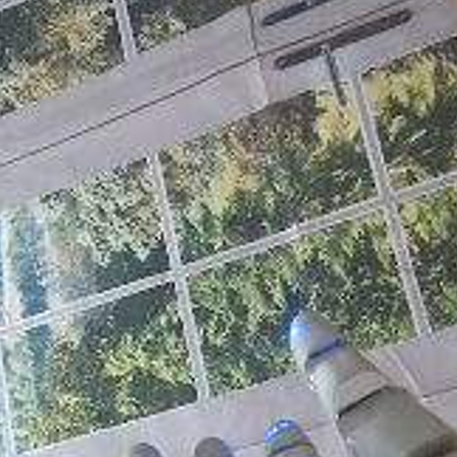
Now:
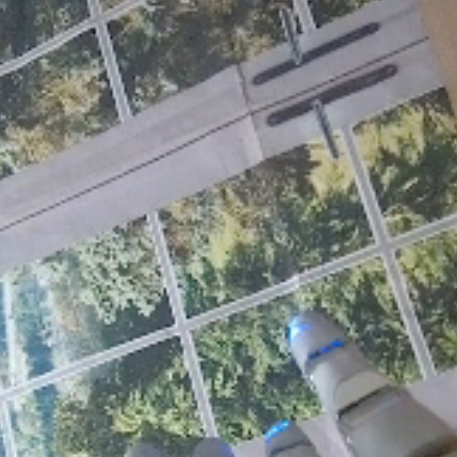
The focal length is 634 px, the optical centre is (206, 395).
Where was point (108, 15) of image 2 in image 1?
out of view
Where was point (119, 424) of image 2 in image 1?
[110, 367]
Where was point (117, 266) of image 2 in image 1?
[114, 208]
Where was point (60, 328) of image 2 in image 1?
[55, 269]
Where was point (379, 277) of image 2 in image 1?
[379, 231]
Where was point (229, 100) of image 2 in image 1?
[237, 41]
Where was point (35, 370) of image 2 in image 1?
[29, 310]
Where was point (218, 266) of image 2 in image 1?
[217, 212]
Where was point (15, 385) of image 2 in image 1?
[9, 323]
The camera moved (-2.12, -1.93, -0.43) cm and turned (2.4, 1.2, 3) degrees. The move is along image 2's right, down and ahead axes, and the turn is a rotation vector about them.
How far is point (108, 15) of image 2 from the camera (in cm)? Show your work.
In image 1: out of view, so can't triangulate
Depth ~ 67.2 cm
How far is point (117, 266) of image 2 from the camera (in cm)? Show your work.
In image 1: (114, 208)
Lens distortion: small, but non-square pixels can throw off triangulation
Depth ~ 62.6 cm
